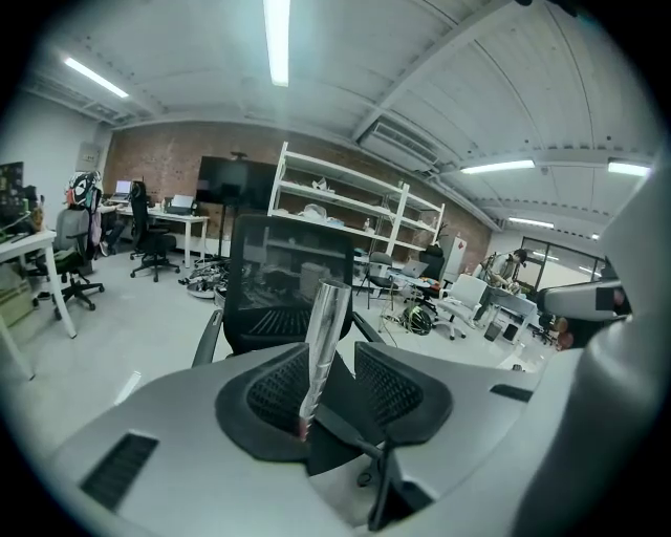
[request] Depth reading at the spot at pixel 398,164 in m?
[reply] The depth is 2.84 m.
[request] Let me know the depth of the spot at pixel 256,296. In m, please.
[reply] About 0.52 m.
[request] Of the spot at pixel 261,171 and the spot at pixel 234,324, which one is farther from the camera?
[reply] The spot at pixel 261,171 is further away.
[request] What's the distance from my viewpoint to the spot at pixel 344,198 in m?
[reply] Roughly 2.31 m.
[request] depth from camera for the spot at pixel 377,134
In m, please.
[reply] Close to 2.09 m.
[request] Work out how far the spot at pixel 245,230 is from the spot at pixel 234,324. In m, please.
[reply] About 0.33 m apart.
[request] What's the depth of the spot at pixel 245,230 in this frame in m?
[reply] Depth: 0.52 m.
